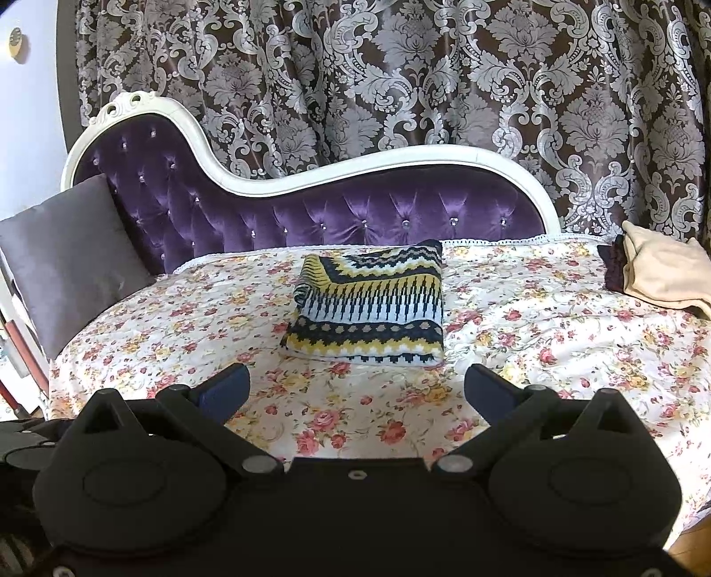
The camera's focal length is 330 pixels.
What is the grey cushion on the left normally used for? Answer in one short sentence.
It is normally used to support the head or back when someone is lying down or sitting.
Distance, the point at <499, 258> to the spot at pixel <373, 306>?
The distance separating the point at <499, 258> and the spot at pixel <373, 306> is roughly 282 millimeters.
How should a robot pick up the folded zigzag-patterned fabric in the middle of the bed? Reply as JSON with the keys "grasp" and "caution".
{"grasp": "Pinch all the folded layers together at an edge and lift slowly", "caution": "Avoid catching the bed cover underneath or letting the folds come undone"}
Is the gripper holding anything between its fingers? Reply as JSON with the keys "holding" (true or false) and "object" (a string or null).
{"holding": false, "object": null}
